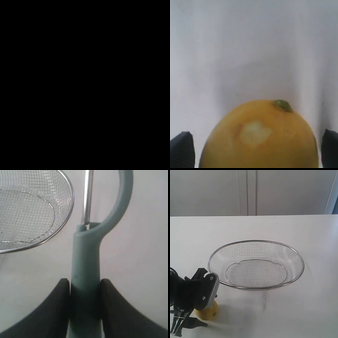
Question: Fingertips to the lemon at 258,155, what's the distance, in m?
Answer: about 0.036 meters

